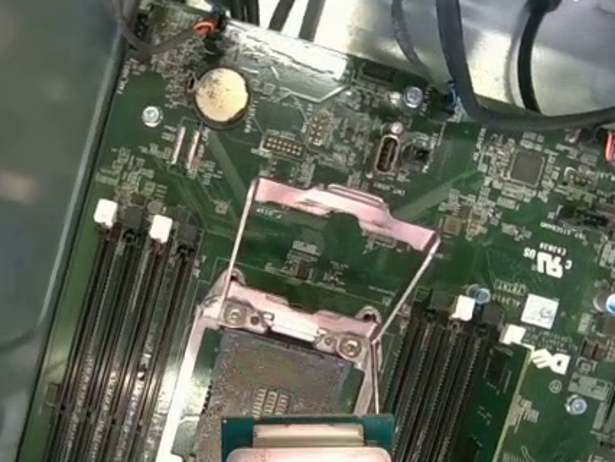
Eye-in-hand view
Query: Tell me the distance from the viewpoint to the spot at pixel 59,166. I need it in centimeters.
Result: Somewhere near 19.2 centimeters.
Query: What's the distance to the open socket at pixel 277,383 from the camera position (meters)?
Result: Around 0.222 meters.
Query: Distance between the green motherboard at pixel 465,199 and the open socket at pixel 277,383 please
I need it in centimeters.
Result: Looks like 10.5 centimeters.
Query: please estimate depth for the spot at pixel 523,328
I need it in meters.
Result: Estimated at 0.235 meters.
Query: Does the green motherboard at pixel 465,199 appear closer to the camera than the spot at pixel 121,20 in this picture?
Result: no
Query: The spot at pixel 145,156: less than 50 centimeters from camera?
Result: yes
